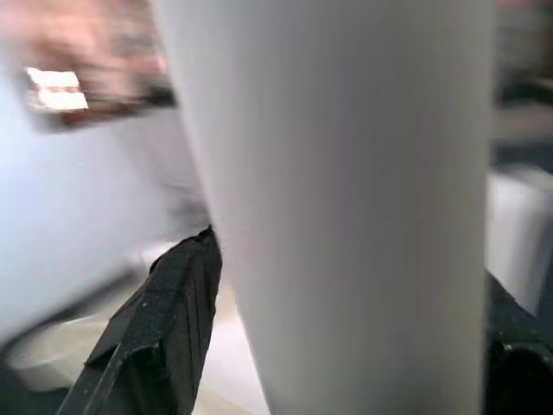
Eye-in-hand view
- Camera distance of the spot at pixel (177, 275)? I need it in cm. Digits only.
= 7.2
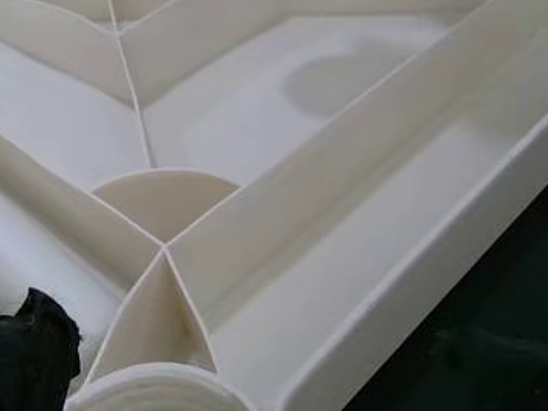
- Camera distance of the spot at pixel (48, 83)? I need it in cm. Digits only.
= 31.7
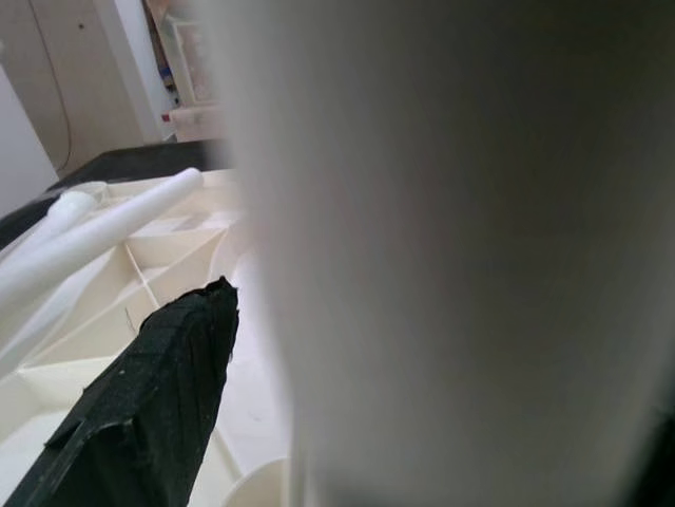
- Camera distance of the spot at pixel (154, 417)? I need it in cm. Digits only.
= 6.3
